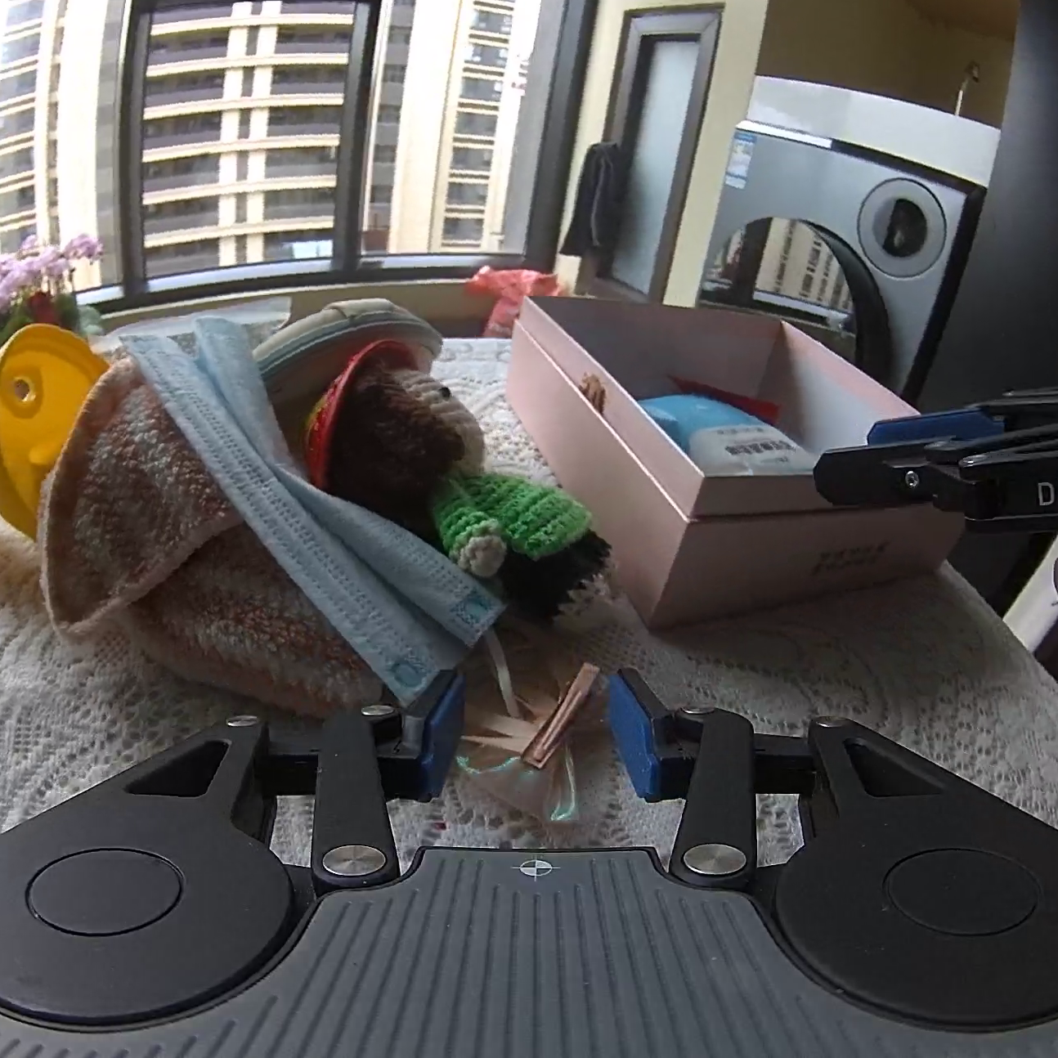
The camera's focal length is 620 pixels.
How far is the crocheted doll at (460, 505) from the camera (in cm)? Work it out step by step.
True span ≈ 11.1 cm
Edge pixels: (329, 387), (580, 614)
Span in pixels = √((580 − 329)² + (614 − 387)²) = 338 px
Distance from the camera = focal length × true span / span in pixels = 620 × 11.1 / 338 = 20.4 cm
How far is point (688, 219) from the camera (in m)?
1.406
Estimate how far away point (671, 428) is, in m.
0.276
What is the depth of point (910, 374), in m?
0.909
